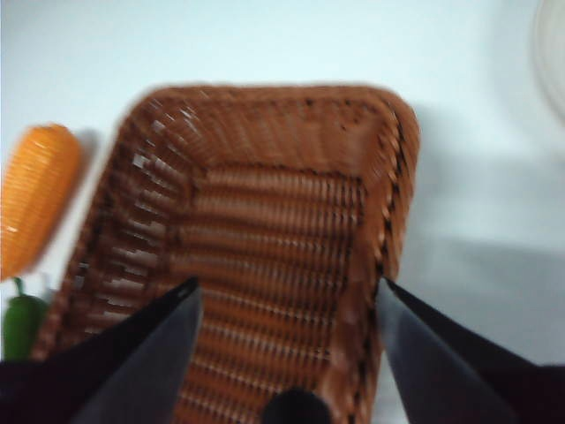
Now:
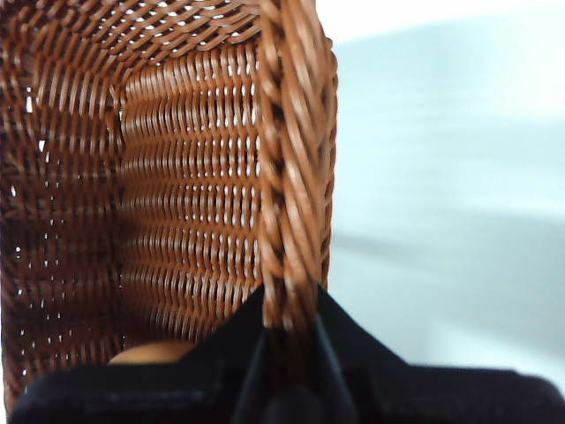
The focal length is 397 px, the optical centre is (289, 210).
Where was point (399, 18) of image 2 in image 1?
[242, 46]
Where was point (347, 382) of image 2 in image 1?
on the gripper
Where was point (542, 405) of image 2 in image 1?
on the gripper
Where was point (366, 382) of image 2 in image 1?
on the gripper
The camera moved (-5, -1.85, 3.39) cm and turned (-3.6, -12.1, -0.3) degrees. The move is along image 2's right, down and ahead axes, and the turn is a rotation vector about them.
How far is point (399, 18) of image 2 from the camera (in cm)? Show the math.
In image 1: (242, 46)
Lens distortion: small
Without the rotation = (242, 46) rotated by (3.6, 12.1, 0.3) degrees = (327, 16)
Disparity in x = 327 - 399 = -72 px
Pixels from centre = 327 - 289 = 38 px
Depth = (focal length · move right - pixels from centre · move ahead) / disparity = (397 · (-5) - 38 · 3.39) / (-72) = (-1985 - 128.82) / (-72) = -2113.82 / (-72) = 29.4 cm
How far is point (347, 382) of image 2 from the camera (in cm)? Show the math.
In image 1: it moves with the camera, so can't triangulate
Depth by eye ≈ 6.5 cm
